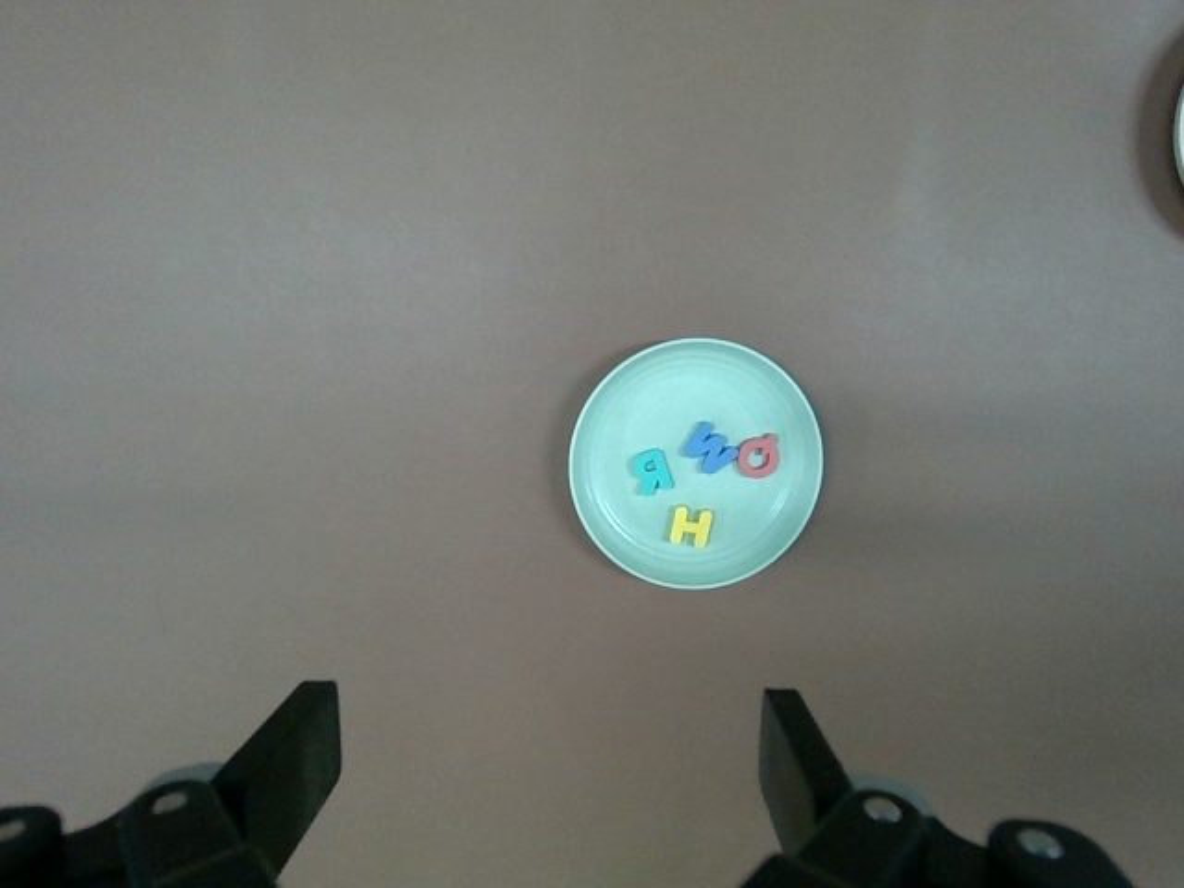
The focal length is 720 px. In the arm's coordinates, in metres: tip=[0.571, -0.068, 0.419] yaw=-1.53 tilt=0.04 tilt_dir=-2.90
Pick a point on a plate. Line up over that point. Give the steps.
Plate: pixel (696, 435)
Where the gripper would land: (581, 466)
Error right in the image ~ 0.093 m
Error up in the image ~ 0.022 m
Image right, in the arm's axes = (cos(yaw), sin(yaw)) = (cos(-1.53), sin(-1.53)) = (0.041, -0.999)
Image up, in the arm's axes = (-sin(yaw), cos(yaw)) = (0.999, 0.041)
Move = error right * image right + error up * image up = 0.093 * (0.041, -0.999) + 0.022 * (0.999, 0.041) = (0.026, -0.092) m
Goal = tip + move = (0.571, -0.068) + (0.026, -0.092) = (0.597, -0.160) m
Distance to move = sqrt(0.026**2 + (-0.092)**2) = 0.096 m
Lined up before the move (within 0.02 m)? 0.096 >= 0.02, so no
